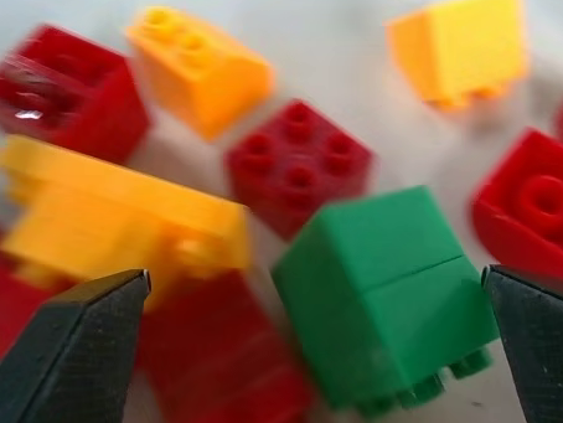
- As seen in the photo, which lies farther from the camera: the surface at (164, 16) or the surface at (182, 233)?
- The surface at (164, 16), I'd say.
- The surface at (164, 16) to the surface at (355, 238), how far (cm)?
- Approximately 9.1cm.
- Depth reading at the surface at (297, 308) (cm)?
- Estimated at 11.2cm.
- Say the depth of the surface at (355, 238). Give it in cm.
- It's about 10.0cm away.
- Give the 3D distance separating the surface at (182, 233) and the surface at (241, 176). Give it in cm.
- Around 2.8cm, point to point.
